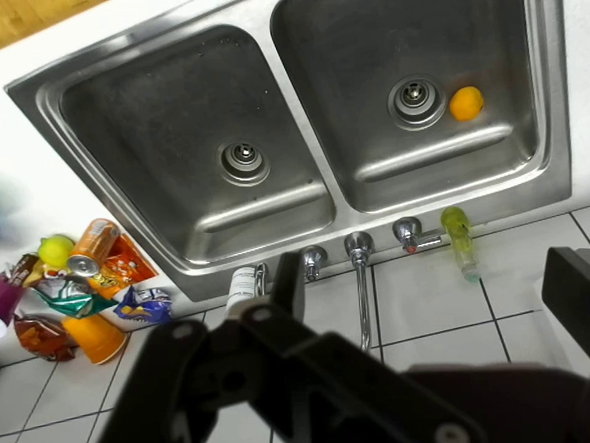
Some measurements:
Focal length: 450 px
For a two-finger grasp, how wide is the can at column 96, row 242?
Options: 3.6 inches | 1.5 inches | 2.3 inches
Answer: 2.3 inches
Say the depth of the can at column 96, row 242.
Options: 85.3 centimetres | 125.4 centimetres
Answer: 85.3 centimetres
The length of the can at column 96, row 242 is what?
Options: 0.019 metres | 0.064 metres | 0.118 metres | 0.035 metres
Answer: 0.118 metres
